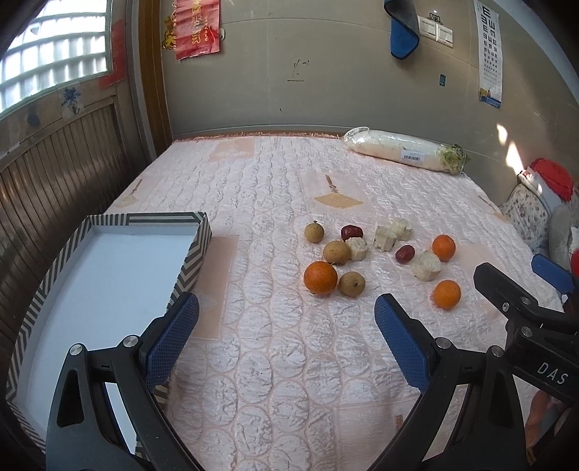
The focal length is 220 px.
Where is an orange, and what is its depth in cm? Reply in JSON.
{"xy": [320, 277], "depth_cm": 19.6}
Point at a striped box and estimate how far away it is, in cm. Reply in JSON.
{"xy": [194, 259], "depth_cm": 21.6}
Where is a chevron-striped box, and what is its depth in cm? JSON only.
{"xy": [190, 226], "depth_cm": 26.3}
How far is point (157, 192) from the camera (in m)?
0.36
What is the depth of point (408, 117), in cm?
65.2
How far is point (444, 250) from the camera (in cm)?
23.0
